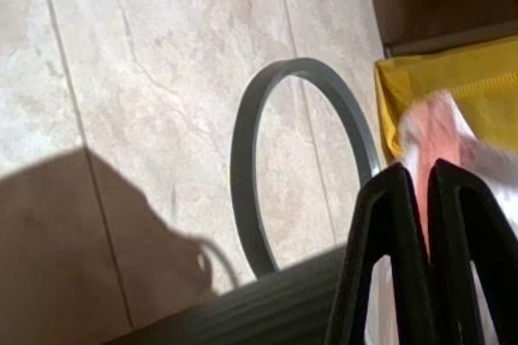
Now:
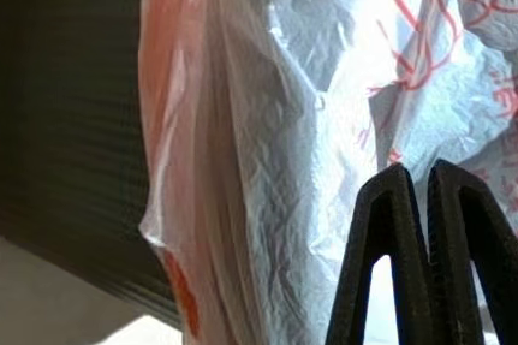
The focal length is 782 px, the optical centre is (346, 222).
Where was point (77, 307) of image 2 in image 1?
out of view
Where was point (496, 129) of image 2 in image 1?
out of view
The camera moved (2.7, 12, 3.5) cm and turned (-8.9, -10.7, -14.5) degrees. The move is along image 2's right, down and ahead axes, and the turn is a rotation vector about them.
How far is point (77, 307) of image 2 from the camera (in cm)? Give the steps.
Same point in image 1: out of view, so can't triangulate
Depth ~ 46.3 cm
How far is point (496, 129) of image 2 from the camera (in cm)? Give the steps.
Same point in image 1: out of view, so can't triangulate
Depth ~ 35.9 cm
